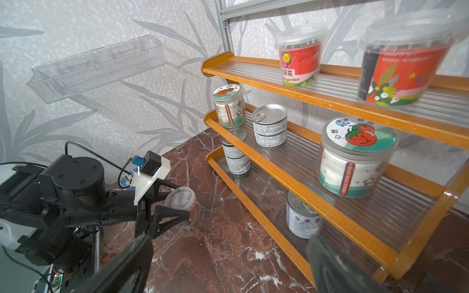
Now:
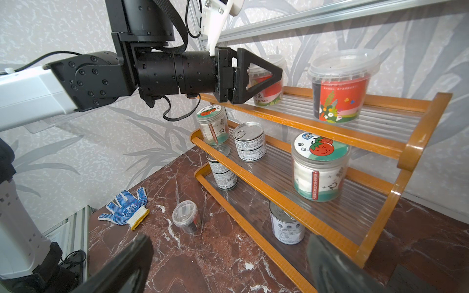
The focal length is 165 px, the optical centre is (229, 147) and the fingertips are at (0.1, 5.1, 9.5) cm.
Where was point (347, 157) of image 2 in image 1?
[393, 150]
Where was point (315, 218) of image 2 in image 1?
[344, 215]
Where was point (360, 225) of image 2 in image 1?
[396, 229]
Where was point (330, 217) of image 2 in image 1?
[359, 216]
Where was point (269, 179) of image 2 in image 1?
[289, 168]
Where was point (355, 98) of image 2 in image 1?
[424, 75]
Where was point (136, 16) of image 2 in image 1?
out of view
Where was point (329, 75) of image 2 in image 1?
[396, 41]
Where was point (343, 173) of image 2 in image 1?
[383, 169]
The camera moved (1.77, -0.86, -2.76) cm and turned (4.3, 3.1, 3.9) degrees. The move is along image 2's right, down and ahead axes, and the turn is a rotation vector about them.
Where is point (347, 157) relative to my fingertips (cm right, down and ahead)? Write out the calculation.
In image 1: (393, 150)
Lens distortion: small
Without the rotation = (393, 150) rotated by (-4.3, -3.1, -3.9) degrees = (377, 152)
Parallax in x = 377 - 347 = 30 px
Pixels from centre = 377 - 229 = 148 px
Depth = (focal length · move right - pixels from centre · move ahead) / parallax = (165 · 1.77 - 148 · (-2.76)) / 30 = (292.05 - (-408.48)) / 30 = 700.53 / 30 = 23.4 cm
Right of the camera ≈ 16.9 cm
Down from the camera ≈ 1.3 cm
Offset = (right, down, depth) - fingertips = (16.9, 1.3, 23.4) - (0.1, 5.1, 9.5) = (16.8, -3.8, 13.9) cm
Would the fingertips close on that exact spot? no
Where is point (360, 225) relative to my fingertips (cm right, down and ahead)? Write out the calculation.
In image 1: (396, 229)
Lens distortion: small
Without the rotation = (396, 229) rotated by (-4.3, -3.1, -3.9) degrees = (390, 229)
Parallax in x = 390 - 360 = 30 px
Pixels from centre = 390 - 229 = 161 px
Depth = (focal length · move right - pixels from centre · move ahead) / parallax = (165 · 1.77 - 161 · (-2.76)) / 30 = (292.05 - (-444.36)) / 30 = 736.41 / 30 = 24.5 cm
Right of the camera ≈ 19.5 cm
Down from the camera ≈ 10.9 cm
Offset = (right, down, depth) - fingertips = (19.5, 10.9, 24.5) - (0.1, 5.1, 9.5) = (19.4, 5.8, 15.0) cm
Would the fingertips close on that exact spot? no
